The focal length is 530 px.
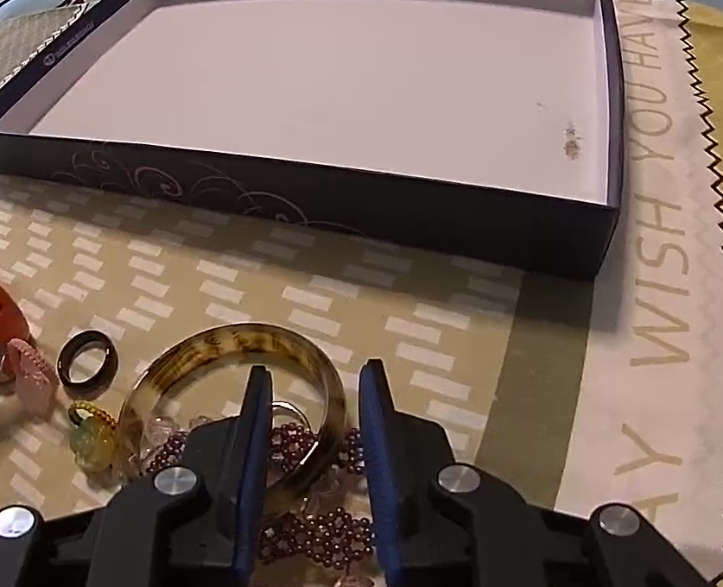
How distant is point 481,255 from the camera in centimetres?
16.1

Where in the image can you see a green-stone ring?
(93, 436)

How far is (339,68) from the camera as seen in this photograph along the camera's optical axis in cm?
23.2

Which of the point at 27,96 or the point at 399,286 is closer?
the point at 399,286

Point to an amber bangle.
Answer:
(223, 345)

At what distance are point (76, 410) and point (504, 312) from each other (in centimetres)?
12.8

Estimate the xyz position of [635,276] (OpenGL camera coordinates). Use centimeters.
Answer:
(8.6, 0.4, -15.0)

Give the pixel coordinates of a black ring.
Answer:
(86,362)

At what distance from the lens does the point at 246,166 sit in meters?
0.16

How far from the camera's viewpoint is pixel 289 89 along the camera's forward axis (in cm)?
22.8

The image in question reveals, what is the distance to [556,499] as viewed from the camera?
11.8 centimetres

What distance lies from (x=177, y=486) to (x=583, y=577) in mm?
65

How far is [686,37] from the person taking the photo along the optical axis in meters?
0.21

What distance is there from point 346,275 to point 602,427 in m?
0.09

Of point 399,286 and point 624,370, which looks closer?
point 624,370

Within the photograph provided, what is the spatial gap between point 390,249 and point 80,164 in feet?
0.44

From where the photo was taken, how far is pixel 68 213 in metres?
0.20

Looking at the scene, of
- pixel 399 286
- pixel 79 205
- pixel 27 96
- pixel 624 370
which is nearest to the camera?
pixel 624 370

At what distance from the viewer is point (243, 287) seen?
17.0 cm

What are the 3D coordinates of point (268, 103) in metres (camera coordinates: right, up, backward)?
(-0.041, 0.085, -0.224)
